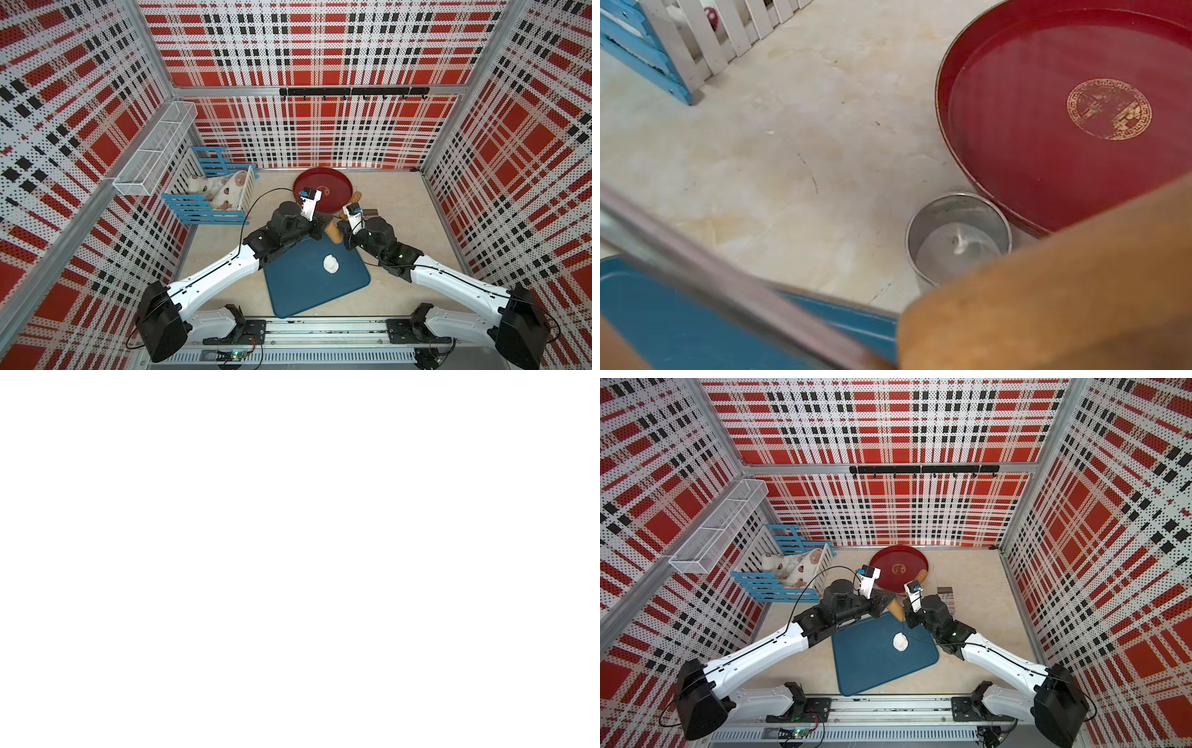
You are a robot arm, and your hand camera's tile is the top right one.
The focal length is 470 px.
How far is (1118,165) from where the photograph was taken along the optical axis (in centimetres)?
37.3

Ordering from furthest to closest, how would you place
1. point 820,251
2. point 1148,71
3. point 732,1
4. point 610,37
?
1. point 610,37
2. point 732,1
3. point 1148,71
4. point 820,251

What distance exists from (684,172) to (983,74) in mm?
287

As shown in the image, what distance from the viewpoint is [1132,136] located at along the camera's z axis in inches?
15.24

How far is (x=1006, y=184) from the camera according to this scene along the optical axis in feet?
1.228

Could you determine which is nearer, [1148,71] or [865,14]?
[1148,71]

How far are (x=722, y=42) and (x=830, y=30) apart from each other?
0.114 metres

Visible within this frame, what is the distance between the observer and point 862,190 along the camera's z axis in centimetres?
39.3

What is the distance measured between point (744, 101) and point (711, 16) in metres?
0.089

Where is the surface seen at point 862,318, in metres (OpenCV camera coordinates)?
(-0.021, 0.083, 0.325)

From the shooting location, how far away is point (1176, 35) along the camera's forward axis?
451mm

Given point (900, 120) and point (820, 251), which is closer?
point (820, 251)

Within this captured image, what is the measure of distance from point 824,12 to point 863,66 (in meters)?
0.109

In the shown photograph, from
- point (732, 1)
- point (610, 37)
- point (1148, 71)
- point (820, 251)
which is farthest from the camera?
point (610, 37)

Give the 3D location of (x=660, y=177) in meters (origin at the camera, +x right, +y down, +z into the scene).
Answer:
(-0.205, -0.007, 0.427)

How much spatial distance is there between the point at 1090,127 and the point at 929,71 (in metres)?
0.163

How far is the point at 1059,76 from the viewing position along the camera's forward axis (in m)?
0.438

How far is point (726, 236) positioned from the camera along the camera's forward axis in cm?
38.3

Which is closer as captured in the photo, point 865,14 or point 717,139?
point 717,139

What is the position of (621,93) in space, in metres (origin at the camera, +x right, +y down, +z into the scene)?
(-0.282, -0.090, 0.501)

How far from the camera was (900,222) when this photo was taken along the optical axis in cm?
37.2

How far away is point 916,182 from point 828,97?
134 millimetres

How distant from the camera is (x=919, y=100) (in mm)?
447
